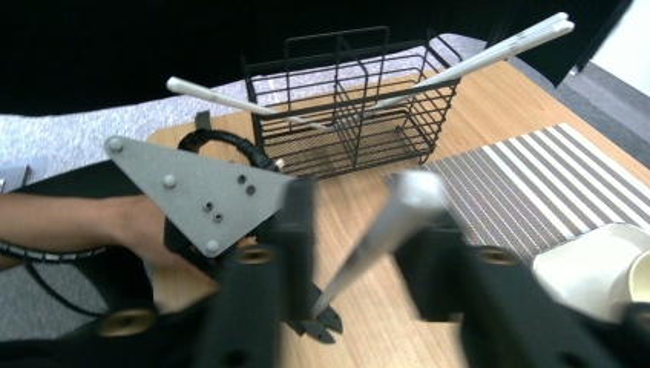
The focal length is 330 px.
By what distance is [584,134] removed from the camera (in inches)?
18.26

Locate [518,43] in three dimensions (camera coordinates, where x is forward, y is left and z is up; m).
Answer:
(0.272, -0.160, 0.115)

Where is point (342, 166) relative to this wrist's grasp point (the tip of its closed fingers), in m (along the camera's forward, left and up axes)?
(0.302, -0.014, 0.028)

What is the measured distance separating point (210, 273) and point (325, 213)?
0.19 m

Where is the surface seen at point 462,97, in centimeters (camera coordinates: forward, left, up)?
(51.6, -21.4, 13.4)

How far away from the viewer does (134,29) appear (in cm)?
99.6

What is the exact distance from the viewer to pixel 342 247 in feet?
1.14

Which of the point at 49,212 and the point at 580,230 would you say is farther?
the point at 580,230

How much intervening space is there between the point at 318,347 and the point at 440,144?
0.982 feet

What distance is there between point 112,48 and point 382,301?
1.12 meters

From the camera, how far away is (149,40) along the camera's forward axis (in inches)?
40.79

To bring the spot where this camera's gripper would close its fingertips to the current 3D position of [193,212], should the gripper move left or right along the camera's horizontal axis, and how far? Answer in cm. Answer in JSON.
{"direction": "left", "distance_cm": 7.6}

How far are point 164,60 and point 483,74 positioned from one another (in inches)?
39.03

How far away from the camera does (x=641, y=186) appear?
40.5 centimetres

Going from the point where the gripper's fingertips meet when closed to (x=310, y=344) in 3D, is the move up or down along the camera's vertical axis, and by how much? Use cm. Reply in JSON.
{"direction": "down", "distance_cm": 13.3}

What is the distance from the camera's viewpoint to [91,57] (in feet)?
3.32

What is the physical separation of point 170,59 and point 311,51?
509mm

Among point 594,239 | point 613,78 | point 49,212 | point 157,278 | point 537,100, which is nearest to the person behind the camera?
point 49,212

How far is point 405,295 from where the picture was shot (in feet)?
1.04

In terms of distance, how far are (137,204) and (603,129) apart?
5.804ft

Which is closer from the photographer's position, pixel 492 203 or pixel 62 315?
pixel 492 203

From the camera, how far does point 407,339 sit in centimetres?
29.1

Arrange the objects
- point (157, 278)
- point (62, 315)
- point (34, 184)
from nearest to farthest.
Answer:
point (157, 278), point (34, 184), point (62, 315)

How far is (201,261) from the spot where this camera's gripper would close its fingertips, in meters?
0.13

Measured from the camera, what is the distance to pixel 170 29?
1036 mm

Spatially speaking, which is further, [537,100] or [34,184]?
[537,100]

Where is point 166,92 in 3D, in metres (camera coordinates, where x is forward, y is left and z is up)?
(1.193, 0.568, 0.326)
